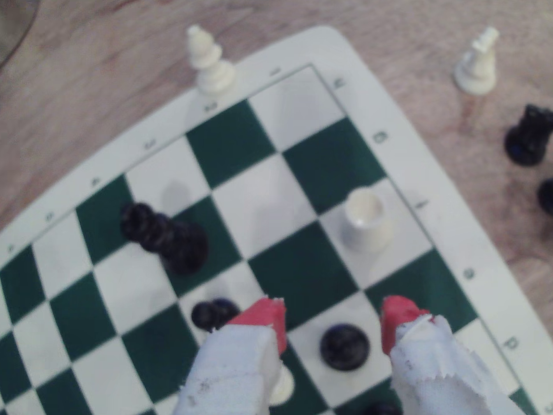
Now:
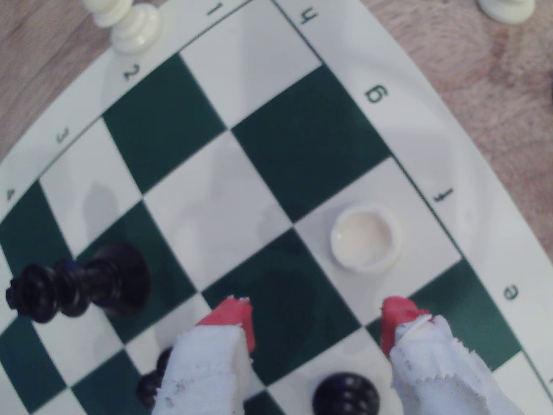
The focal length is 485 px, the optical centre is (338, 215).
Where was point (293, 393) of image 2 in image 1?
[306, 339]
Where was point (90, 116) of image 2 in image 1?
[174, 133]
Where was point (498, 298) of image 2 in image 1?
[459, 277]
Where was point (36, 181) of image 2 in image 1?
[122, 175]
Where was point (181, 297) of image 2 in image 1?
[231, 263]
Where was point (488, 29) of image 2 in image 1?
[460, 98]
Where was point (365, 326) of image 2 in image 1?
[363, 290]
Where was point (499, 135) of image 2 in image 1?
[463, 168]
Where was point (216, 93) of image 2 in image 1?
[272, 128]
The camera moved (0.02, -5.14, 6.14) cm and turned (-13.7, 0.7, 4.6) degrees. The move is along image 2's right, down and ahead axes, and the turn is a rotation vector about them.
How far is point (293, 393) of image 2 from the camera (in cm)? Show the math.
Match in image 1: (306, 339)
Lens distortion: too large to triangulate
Estimated depth ≈ 14.1 cm
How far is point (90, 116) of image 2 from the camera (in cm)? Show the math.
Match in image 1: (174, 133)
Lens distortion: too large to triangulate
Estimated depth ≈ 15.3 cm
